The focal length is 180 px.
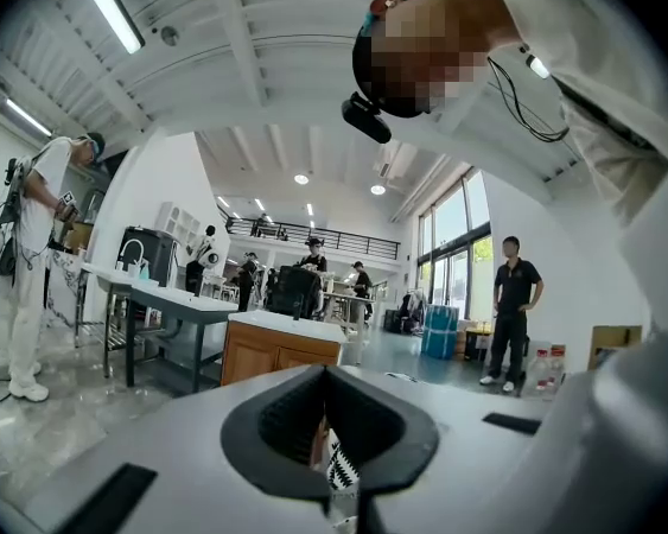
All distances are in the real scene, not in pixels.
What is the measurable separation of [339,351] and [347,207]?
6850 mm

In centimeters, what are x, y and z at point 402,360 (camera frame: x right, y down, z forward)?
(104.8, 138.4, 241.1)

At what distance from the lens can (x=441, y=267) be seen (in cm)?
498.4

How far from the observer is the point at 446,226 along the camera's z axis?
16.203 ft

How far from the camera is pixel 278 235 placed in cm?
706.9

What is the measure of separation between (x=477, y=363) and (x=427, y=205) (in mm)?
5308

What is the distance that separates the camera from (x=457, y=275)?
13.744 feet

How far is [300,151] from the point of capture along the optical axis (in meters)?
5.798

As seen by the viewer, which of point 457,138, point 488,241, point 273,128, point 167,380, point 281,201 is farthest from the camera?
point 281,201

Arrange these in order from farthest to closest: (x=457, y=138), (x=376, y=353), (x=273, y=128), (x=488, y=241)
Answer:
(x=273, y=128) → (x=488, y=241) → (x=376, y=353) → (x=457, y=138)

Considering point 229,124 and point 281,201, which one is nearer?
point 229,124

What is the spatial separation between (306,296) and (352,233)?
5143mm

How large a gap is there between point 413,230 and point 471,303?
3603mm

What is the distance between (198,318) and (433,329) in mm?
3356

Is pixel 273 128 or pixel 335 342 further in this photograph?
pixel 273 128

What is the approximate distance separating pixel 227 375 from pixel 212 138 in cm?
830.0

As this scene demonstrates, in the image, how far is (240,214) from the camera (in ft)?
22.830

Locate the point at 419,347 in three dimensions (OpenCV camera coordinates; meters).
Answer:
(1.865, 1.708, 3.478)

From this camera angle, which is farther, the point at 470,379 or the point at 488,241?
the point at 488,241

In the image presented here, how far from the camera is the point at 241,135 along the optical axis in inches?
204.55

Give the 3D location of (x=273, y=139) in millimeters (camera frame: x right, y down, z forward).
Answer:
(-2032, -4477, 5321)

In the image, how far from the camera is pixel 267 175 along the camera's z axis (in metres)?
6.792

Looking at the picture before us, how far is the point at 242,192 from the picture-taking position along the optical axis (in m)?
6.710
